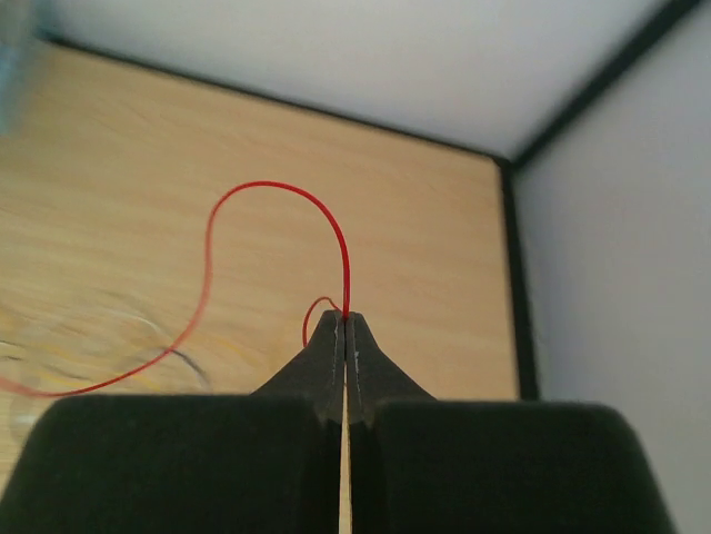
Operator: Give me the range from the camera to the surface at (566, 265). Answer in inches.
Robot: 24.1 in.
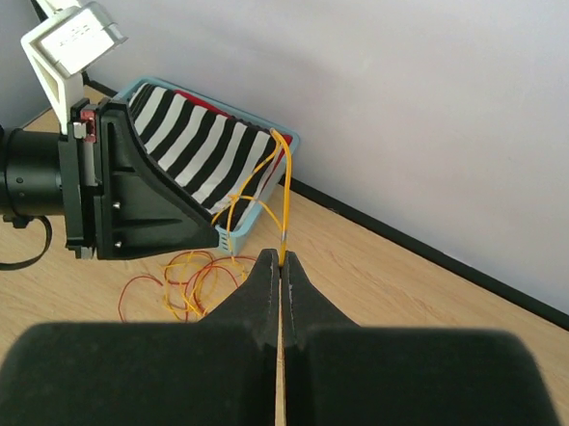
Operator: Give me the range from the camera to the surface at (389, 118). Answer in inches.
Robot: 18.9 in.
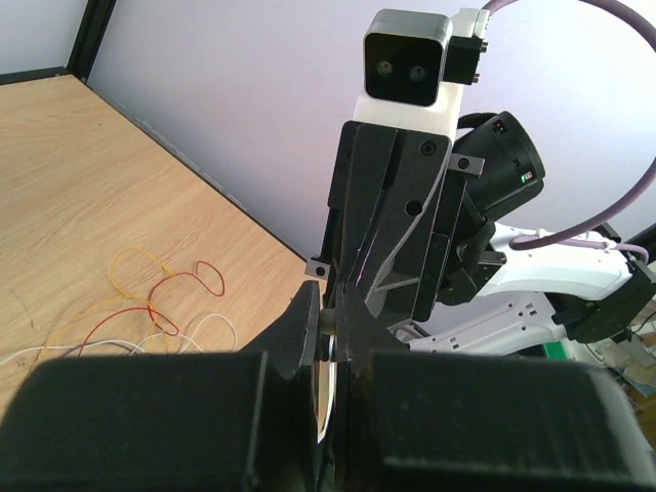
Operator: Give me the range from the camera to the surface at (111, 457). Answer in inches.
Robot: 1.2 in.
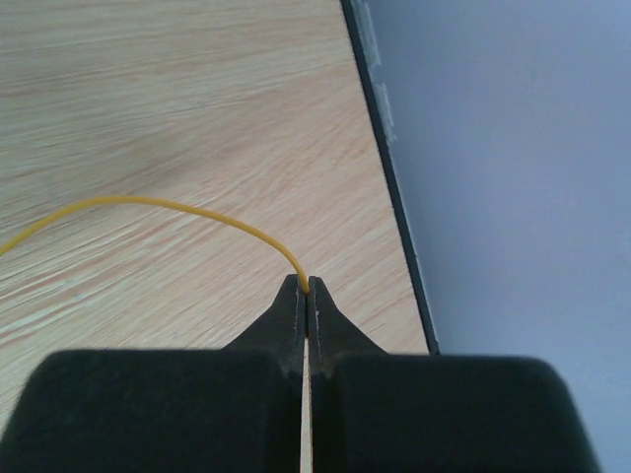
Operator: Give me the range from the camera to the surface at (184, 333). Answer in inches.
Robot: 7.8 in.
